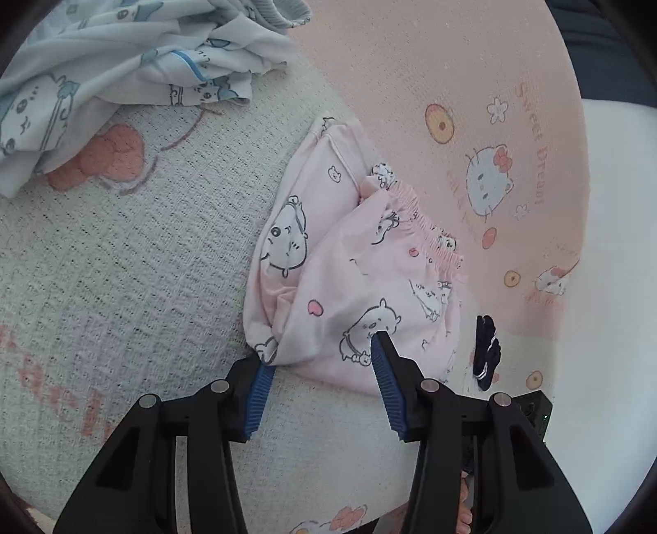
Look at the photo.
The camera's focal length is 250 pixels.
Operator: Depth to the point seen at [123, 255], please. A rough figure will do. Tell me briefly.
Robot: About 8 cm from the camera.
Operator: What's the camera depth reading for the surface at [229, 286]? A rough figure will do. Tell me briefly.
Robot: The surface at [229, 286] sits about 11 cm away.
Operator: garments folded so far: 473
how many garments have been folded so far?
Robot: 473 garments have been folded so far.
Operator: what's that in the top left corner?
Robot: a crumpled white and blue printed cloth
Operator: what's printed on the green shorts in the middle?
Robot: they're pink, with white cartoon animals
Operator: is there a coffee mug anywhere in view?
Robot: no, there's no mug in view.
